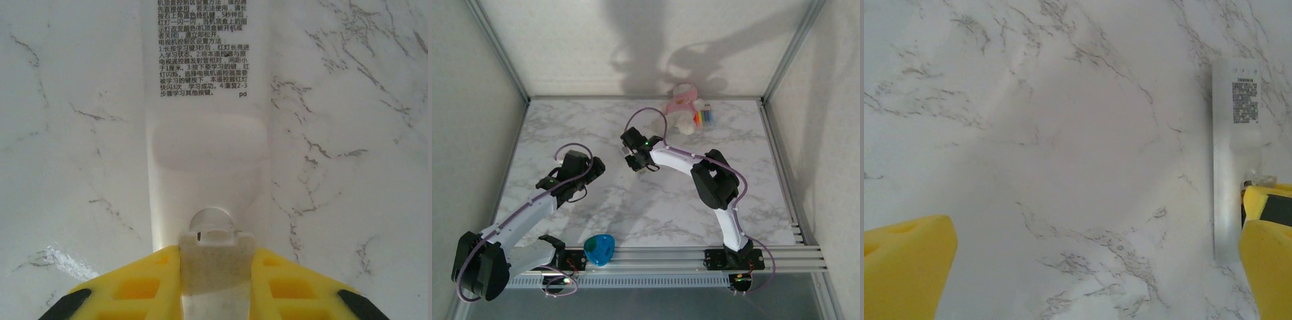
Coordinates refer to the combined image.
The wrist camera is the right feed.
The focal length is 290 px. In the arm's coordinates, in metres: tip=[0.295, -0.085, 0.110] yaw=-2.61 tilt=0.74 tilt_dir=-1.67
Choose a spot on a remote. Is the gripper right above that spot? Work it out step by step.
Remote: pixel (1235, 153)
Spot straight below the gripper: (1025, 198)
Gap right in the image ≈ 0.174 m
Gap up in the image ≈ 0.031 m
Image right, in the arm's axes = (cos(yaw), sin(yaw)) = (cos(-2.61), sin(-2.61)) = (-0.862, -0.507)
Image up, in the arm's axes = (-sin(yaw), cos(yaw)) = (0.507, -0.862)
Move = gap right × image right + gap up × image up = 0.174 × (-0.862, -0.507) + 0.031 × (0.507, -0.862) = (-0.134, -0.115) m
New position = tip + move = (0.295, -0.085) + (-0.134, -0.115) = (0.161, -0.200) m
Distance to move = √((-0.134)² + (-0.115)²) = 0.177 m
Lined up (within 0.02 m)? 0.177 ≥ 0.02, so no
